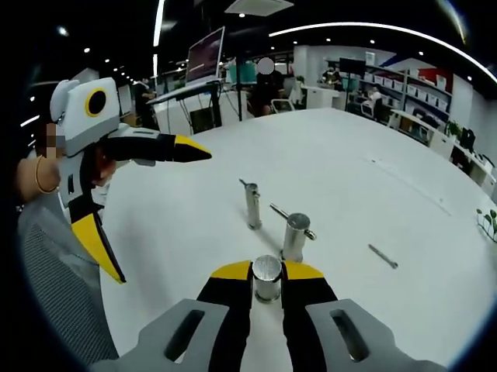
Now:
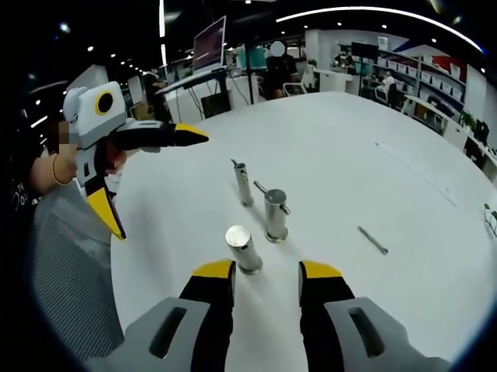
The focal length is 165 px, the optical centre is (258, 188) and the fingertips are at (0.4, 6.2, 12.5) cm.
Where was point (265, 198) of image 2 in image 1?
[288, 224]
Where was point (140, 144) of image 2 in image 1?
[134, 156]
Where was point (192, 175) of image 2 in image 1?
[191, 193]
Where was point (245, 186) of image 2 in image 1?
[255, 208]
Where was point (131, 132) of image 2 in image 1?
[124, 141]
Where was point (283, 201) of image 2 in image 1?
[307, 226]
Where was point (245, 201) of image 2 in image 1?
[252, 224]
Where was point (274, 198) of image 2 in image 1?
[297, 223]
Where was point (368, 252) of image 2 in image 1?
[379, 268]
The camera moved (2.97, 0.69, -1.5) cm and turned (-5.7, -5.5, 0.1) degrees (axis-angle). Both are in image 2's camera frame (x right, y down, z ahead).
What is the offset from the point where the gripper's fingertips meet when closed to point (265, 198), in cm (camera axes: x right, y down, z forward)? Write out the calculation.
Match in image 1: (288, 224)
Lens distortion: small
Corrected for the turn = (288, 224) rotated by (5.7, 5.5, -0.1) degrees = (304, 208)
Shift in x = 304 - 265 = 39 px
Pixels from centre = 304 - 258 = 46 px
Depth = (focal length * move right - pixels from centre * move ahead) / shift = (165 * 2.97 - 46 * (-1.5)) / 39 = (490.05 - (-69)) / 39 = 559.05 / 39 = 14.3 cm
Right of the camera = (x - centre x) * depth / focal length = (265 - 258) * 14.3 / 165 = 0.6 cm
Down from the camera = (y - centre y) * depth / focal length = (198 - 188) * 14.3 / 165 = 0.9 cm
From the fingertips = (right, down, depth) - fingertips = (0.6, 0.9, 14.3) - (0.4, 6.2, 12.5) = (0.2, -5.3, 1.8) cm
Between the fingers? no
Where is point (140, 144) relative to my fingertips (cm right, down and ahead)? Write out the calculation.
Match in image 1: (134, 156)
Lens distortion: too large to triangulate
Depth ≈ 17.1 cm
Right of the camera ≈ -15.7 cm
Down from the camera ≈ -5.9 cm
From the fingertips = (right, down, depth) - fingertips = (-15.7, -5.9, 17.1) - (0.4, 6.2, 12.5) = (-16.1, -12.1, 4.6) cm
Between the fingers? no
